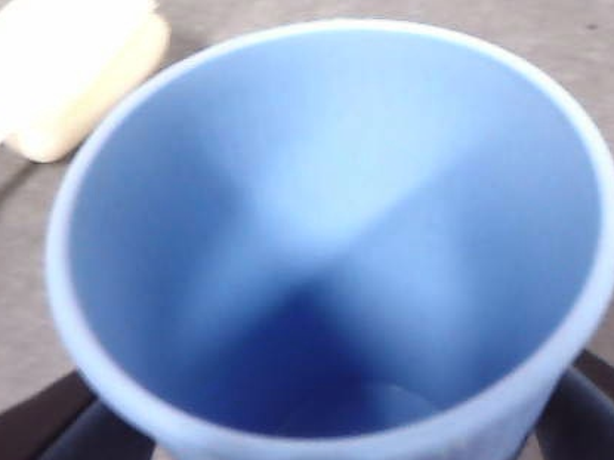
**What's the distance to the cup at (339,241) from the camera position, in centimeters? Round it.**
14 cm

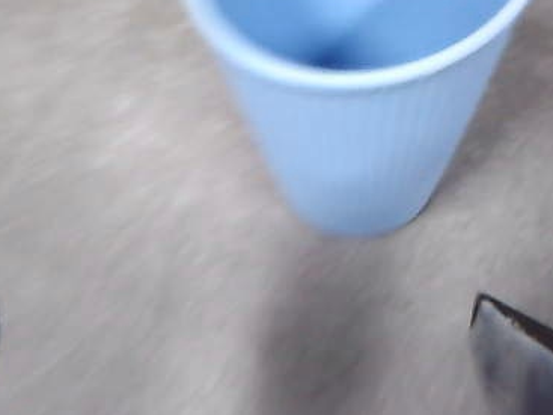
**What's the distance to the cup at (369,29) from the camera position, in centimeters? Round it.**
22 cm

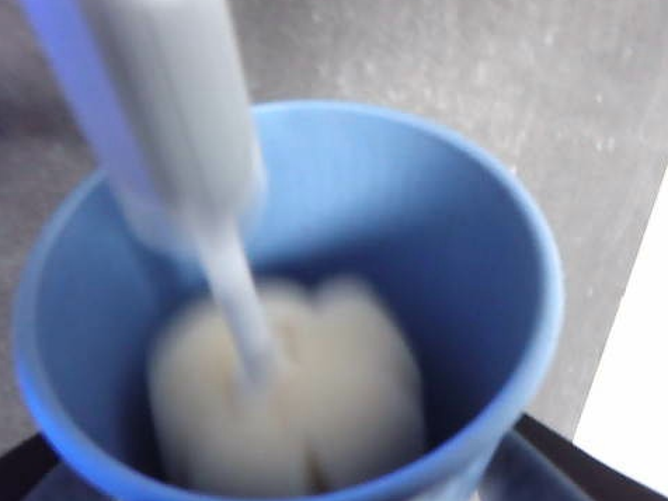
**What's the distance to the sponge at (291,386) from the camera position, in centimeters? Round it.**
11 cm

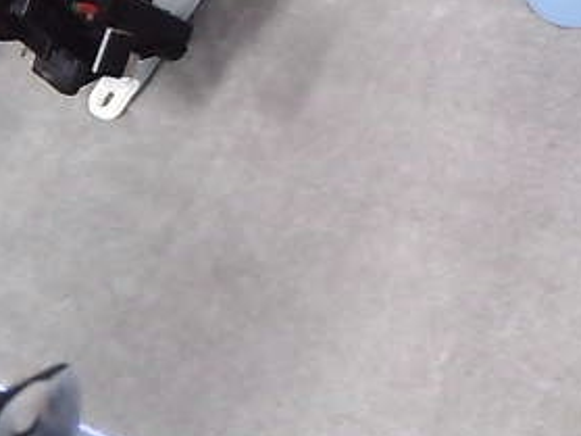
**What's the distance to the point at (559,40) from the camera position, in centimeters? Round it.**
37 cm

